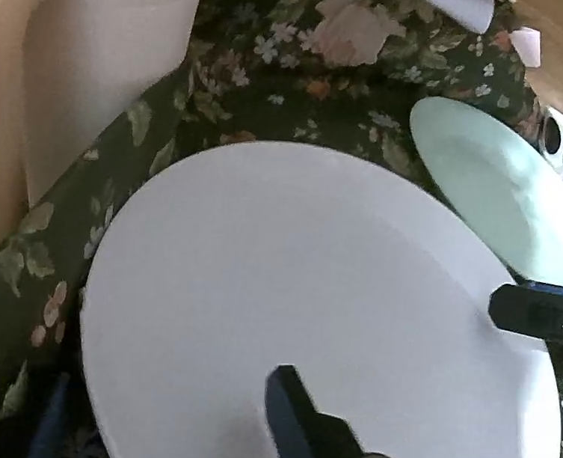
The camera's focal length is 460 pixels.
Prompt: Give me the range from the camera to the surface at x=79, y=438. (Unit: centimeters) Just the number.
Response: 12.5

Prompt: The surface at x=10, y=135 — depth? (Unit: centimeters) Just the number.
Response: 9.3

Prompt: From where this photo was taken, how far away is the surface at x=223, y=368? (Unit: centimeters) Just the number.
Response: 13.3

Prompt: I'd like the distance from the camera to the surface at x=328, y=96. (Unit: centimeters) Just the number.
Response: 29.7

Prompt: Let me know the depth of the surface at x=424, y=316. (Unit: centimeters) Just the number.
Response: 18.6

Prompt: Estimate depth: the surface at x=11, y=256. (Unit: centimeters) Just the number.
Response: 8.9

Prompt: What's the camera's distance to the surface at x=392, y=341? (Unit: centimeters) Just the number.
Response: 17.2

